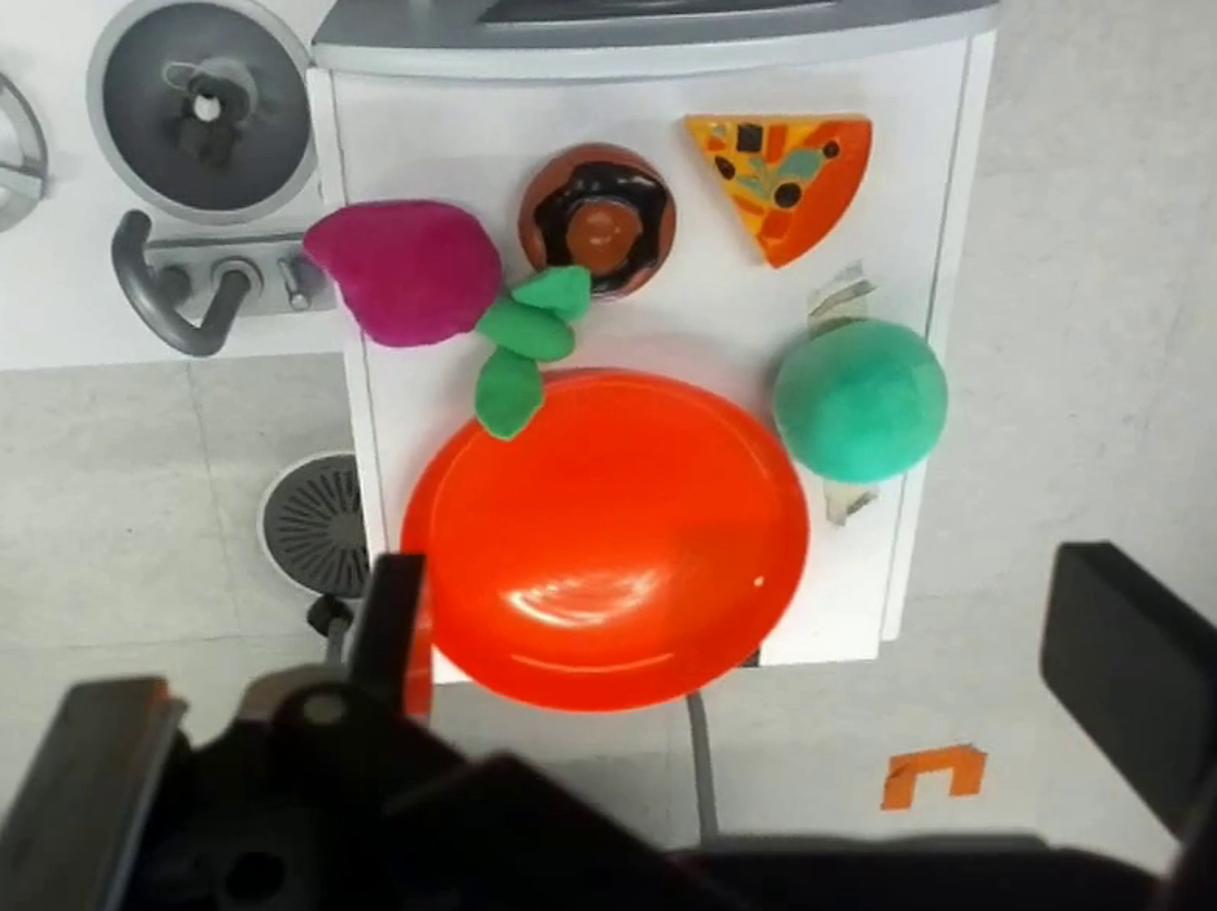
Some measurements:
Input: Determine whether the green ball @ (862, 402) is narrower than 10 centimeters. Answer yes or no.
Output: yes
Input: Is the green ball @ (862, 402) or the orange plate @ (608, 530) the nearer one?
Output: the green ball
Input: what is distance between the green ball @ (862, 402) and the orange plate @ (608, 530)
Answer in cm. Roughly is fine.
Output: 14 centimeters
